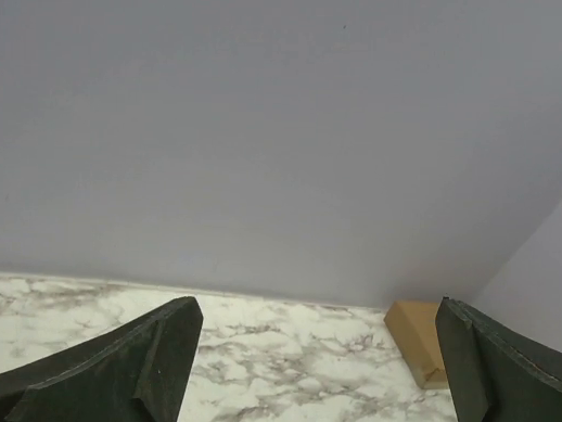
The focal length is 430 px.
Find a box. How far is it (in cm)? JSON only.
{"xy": [409, 320], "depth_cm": 88.7}
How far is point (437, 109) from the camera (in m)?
0.686
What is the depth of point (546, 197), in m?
0.926
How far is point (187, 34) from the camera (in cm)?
50.6
